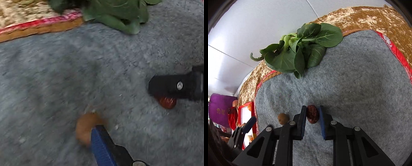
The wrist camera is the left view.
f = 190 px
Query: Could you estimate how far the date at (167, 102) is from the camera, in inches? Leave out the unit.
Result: 6.3
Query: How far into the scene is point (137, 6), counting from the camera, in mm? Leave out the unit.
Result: 174
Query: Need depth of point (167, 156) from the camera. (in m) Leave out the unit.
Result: 0.148
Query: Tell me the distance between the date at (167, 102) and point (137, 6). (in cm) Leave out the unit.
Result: 9.3
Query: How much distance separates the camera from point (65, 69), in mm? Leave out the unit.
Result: 171
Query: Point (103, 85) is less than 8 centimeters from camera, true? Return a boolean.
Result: false
